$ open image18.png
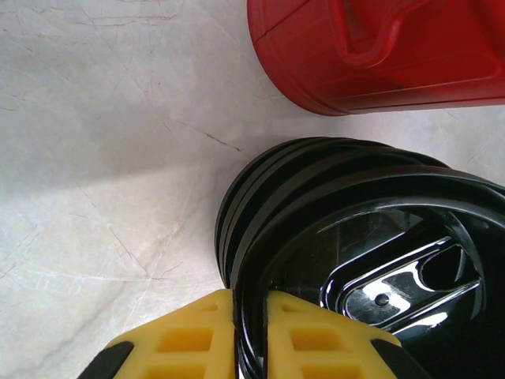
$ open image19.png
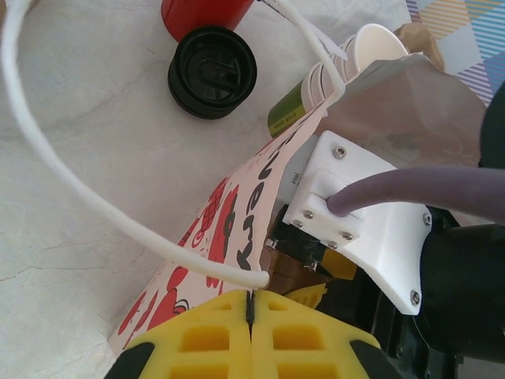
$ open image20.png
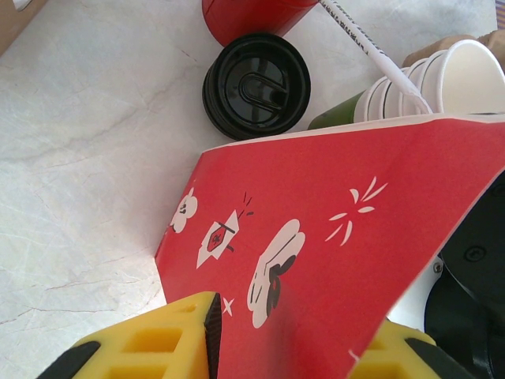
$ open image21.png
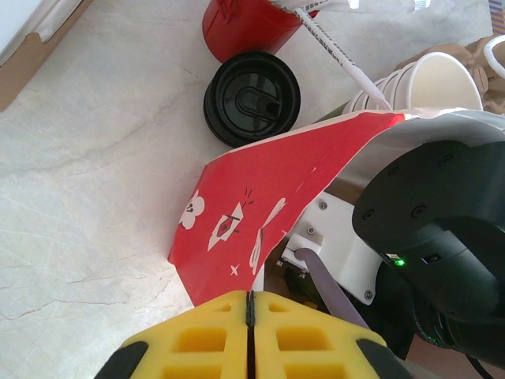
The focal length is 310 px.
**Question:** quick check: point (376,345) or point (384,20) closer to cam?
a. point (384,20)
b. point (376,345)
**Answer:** b

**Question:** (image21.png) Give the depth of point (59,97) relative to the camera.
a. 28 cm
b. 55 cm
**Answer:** a

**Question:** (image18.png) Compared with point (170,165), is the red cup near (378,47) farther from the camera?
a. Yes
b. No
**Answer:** b

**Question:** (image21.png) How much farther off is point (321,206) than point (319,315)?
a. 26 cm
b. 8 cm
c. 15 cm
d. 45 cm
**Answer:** c

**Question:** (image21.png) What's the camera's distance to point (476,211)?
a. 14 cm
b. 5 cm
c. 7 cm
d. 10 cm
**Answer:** d

